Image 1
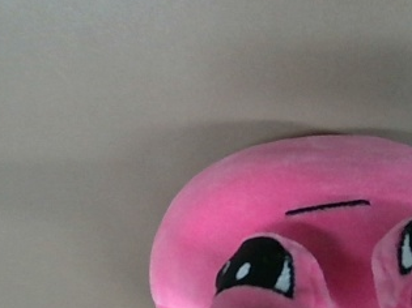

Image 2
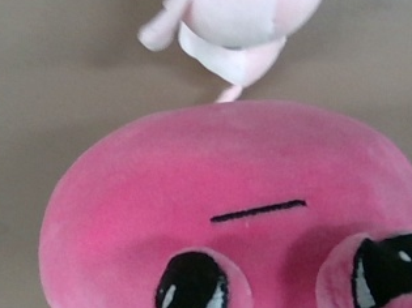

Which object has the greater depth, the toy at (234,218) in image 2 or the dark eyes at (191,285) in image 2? the toy
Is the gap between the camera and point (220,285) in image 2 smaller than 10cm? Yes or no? no
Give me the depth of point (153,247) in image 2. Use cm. approx. 19cm
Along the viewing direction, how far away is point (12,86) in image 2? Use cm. approx. 45cm
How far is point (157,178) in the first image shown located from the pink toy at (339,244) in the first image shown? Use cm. approx. 16cm
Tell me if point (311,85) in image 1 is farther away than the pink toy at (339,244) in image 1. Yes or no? yes
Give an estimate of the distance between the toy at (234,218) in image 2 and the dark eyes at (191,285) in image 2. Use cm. approx. 5cm
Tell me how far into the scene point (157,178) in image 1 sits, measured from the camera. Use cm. approx. 33cm
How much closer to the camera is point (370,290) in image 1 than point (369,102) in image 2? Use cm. 32cm
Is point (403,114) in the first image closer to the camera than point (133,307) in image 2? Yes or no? no
